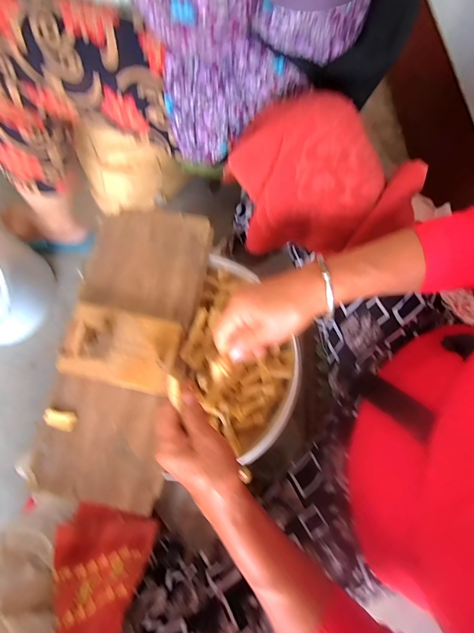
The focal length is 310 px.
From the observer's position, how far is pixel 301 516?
0.400 m

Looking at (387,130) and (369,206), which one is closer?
(369,206)

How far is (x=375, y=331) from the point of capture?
0.406 m

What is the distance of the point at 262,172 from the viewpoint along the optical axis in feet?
1.220

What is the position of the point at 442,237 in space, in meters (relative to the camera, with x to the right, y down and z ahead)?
(0.203, -0.078, 0.304)

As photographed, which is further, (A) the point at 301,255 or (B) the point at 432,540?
(A) the point at 301,255

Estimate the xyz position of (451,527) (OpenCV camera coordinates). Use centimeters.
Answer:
(16.3, 16.0, 23.4)

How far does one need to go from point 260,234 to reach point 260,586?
372 millimetres

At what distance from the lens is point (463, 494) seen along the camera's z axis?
23.3 cm

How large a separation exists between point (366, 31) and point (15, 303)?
2.466 feet

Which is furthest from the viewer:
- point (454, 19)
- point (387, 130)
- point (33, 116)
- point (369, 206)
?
point (387, 130)

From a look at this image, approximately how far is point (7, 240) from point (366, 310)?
28.09 inches

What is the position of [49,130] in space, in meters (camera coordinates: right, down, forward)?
(-0.287, -0.285, 0.470)

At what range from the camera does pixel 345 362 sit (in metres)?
0.436

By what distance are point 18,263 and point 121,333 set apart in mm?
412

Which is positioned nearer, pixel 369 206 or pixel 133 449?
pixel 369 206

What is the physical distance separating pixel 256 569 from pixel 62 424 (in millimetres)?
280

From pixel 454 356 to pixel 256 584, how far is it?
0.296m

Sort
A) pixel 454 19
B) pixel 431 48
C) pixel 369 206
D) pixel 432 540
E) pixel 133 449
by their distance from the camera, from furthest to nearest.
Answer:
1. pixel 431 48
2. pixel 454 19
3. pixel 133 449
4. pixel 369 206
5. pixel 432 540

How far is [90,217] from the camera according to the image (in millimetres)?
777

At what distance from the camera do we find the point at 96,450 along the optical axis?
0.389 metres

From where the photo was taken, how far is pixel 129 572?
1.277ft

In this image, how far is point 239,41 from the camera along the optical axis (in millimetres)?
371
